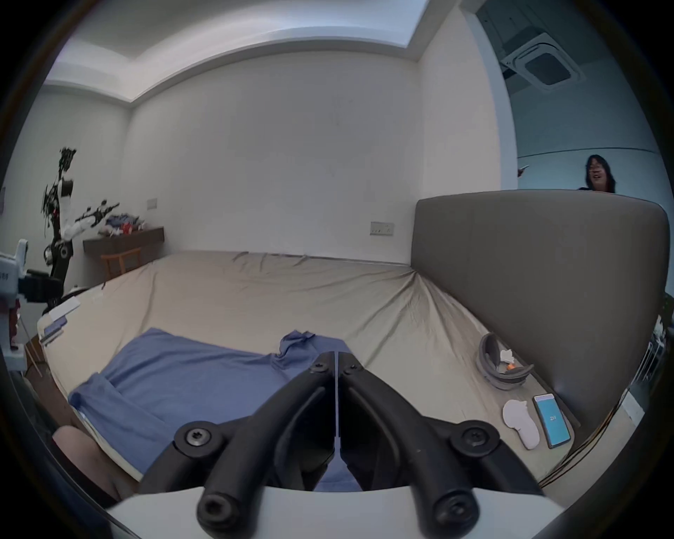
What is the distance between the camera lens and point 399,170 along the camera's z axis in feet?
4.263

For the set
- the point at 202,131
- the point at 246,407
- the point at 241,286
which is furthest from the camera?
the point at 202,131

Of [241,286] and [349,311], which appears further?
[241,286]

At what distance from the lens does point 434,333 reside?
1.894 feet

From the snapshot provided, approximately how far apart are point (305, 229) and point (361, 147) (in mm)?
740

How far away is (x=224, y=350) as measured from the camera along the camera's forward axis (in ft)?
1.437

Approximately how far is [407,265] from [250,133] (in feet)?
5.275

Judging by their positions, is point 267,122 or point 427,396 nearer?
point 427,396

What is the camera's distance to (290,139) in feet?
4.074

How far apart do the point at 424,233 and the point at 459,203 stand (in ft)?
1.348

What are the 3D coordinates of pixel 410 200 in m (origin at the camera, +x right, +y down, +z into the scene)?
(0.543, -0.512, 1.356)

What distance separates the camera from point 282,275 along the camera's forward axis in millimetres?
1037

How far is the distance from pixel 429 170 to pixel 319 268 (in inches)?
40.12

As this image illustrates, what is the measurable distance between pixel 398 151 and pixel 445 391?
4.840 ft

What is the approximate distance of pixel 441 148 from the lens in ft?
3.231

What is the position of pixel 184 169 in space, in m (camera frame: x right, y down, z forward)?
(-1.347, -0.887, 1.267)

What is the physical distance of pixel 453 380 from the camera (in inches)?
14.84

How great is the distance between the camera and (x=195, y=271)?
3.237ft

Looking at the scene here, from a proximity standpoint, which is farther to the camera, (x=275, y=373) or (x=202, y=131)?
(x=202, y=131)

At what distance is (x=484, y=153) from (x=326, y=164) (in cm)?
102.2

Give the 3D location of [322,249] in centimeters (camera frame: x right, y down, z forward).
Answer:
(-11.2, -15.1, 147.3)

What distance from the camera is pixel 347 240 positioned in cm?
145.2

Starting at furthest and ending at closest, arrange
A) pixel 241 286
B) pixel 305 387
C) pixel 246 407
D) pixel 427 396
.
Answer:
pixel 241 286 → pixel 427 396 → pixel 246 407 → pixel 305 387
